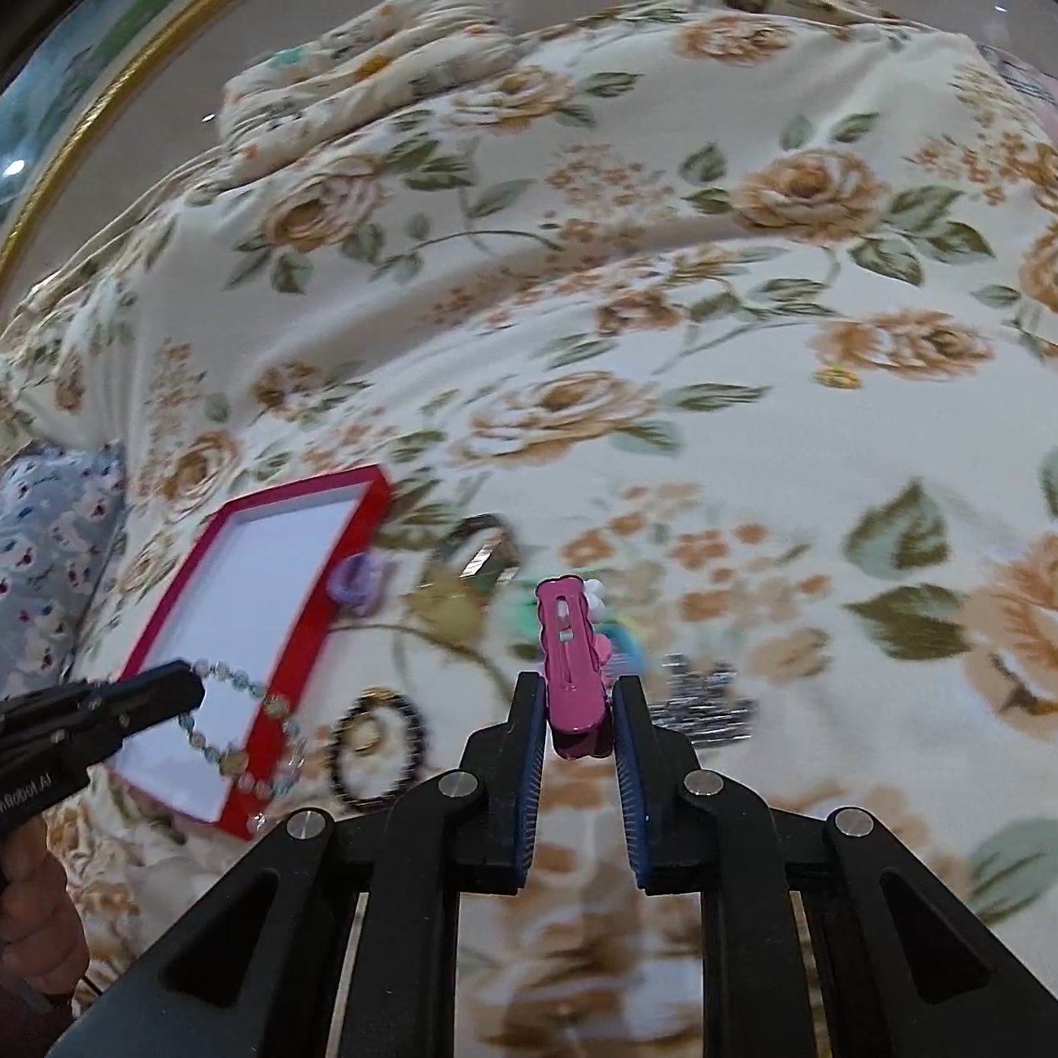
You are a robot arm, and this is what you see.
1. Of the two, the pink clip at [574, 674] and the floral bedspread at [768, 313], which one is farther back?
The floral bedspread.
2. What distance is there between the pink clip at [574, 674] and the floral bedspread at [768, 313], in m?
Approx. 0.383 meters.
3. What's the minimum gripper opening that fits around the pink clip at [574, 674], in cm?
Approx. 1.4 centimeters.
